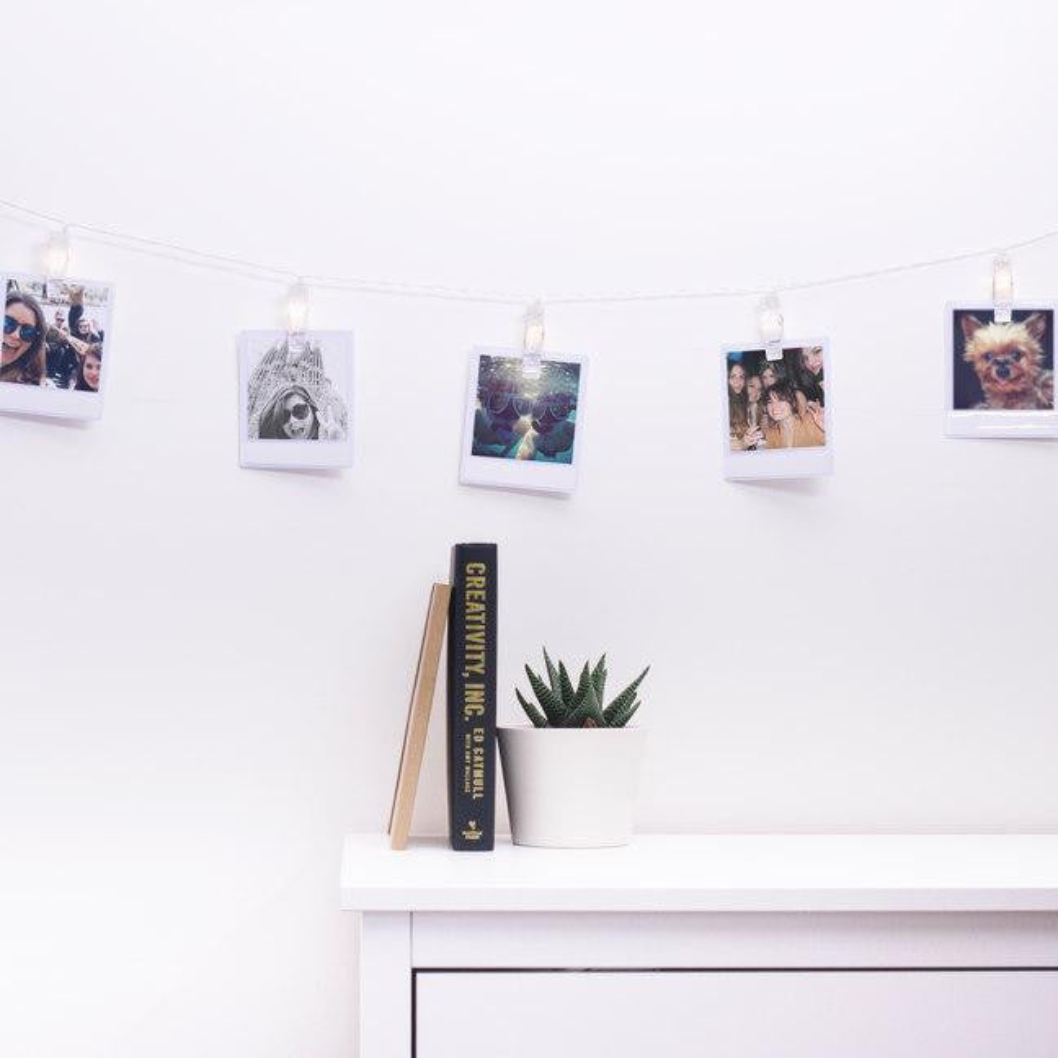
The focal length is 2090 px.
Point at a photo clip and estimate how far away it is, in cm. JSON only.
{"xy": [533, 340], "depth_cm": 170.1}
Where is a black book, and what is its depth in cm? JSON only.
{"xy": [471, 697], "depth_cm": 153.1}
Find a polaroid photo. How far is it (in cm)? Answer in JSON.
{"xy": [523, 422], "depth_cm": 169.5}
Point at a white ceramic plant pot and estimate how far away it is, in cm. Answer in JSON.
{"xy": [572, 784], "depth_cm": 155.3}
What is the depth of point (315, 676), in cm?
167.2
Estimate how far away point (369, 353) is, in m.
1.701
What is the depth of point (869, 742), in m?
1.701
